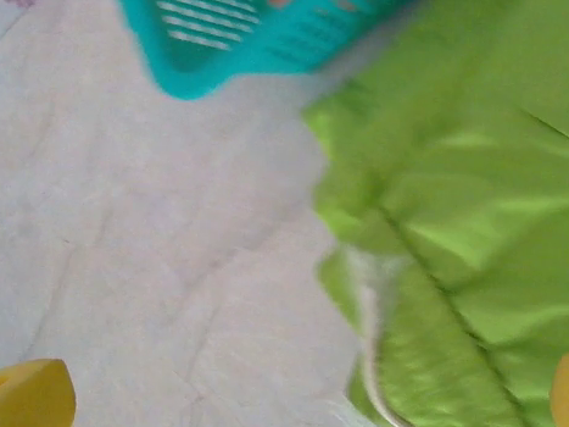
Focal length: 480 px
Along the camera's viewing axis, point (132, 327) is 0.396 metres out.
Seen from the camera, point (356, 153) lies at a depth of 0.251 metres.
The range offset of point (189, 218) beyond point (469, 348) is 0.178 metres.
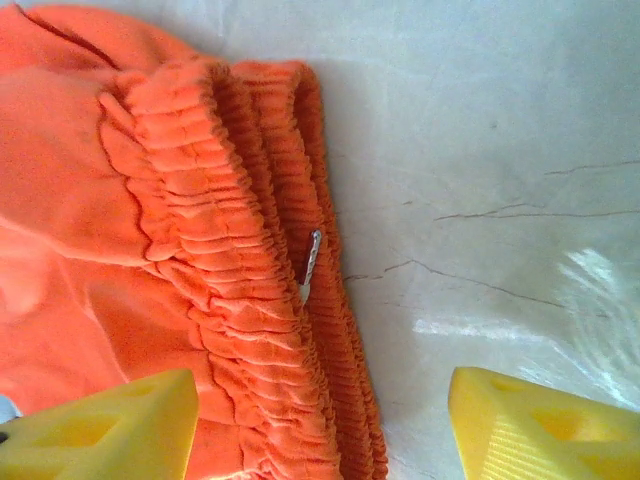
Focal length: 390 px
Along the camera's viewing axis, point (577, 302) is 0.092 metres out.
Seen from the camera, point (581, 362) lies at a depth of 0.096 metres.
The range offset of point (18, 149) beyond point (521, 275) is 0.026 metres.
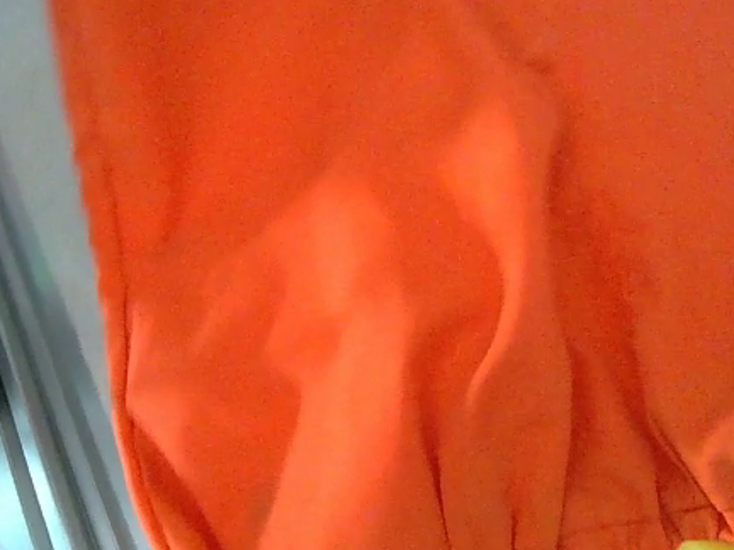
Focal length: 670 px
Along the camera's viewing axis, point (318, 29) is 0.334 metres out.
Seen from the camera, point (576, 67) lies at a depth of 0.292 metres.
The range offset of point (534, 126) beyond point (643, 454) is 0.056 metres.
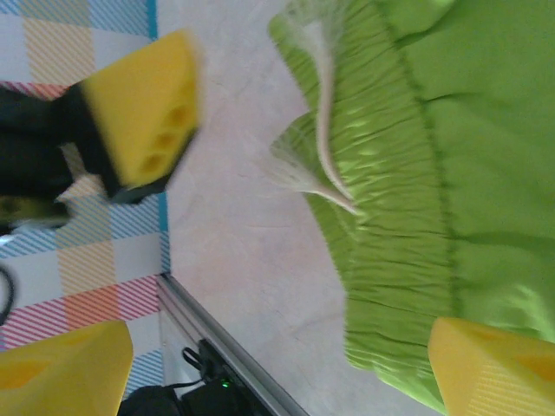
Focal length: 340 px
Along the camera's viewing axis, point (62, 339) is 0.080 metres out.
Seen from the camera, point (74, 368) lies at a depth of 0.070 metres.
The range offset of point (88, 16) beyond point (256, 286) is 0.152 metres.
